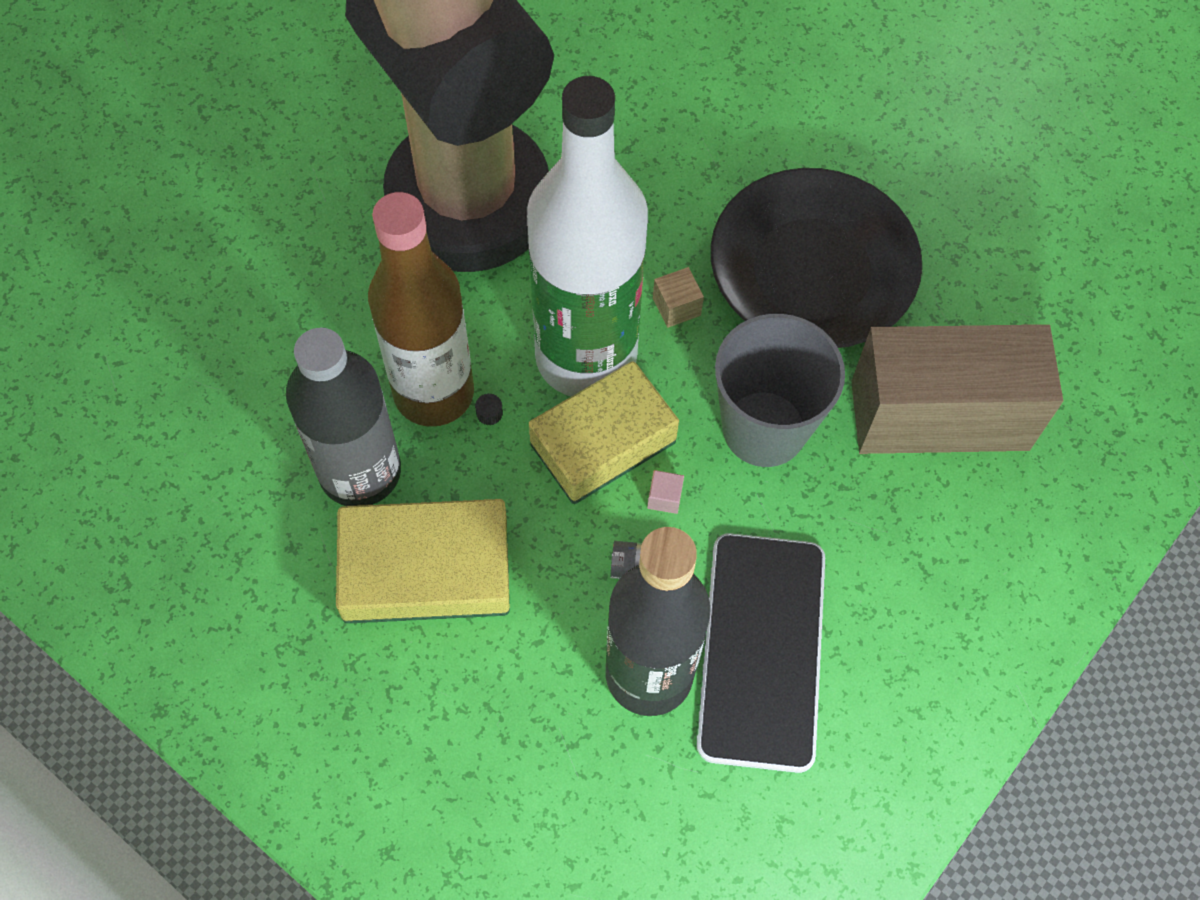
Depth comparison between the bottle at (657, 626) and the block at (677, 297): which is farther? Tell me briefly.
Answer:
It would be the block.
Along the viewing direction, how far away is the surface at (793, 214)? Tell me briefly.
Answer:
Somewhere near 113.8 cm.
Please tell me the depth of the surface at (1079, 78) as seen from the camera. Tell me briefly.
Answer:
Estimated at 120.3 cm.
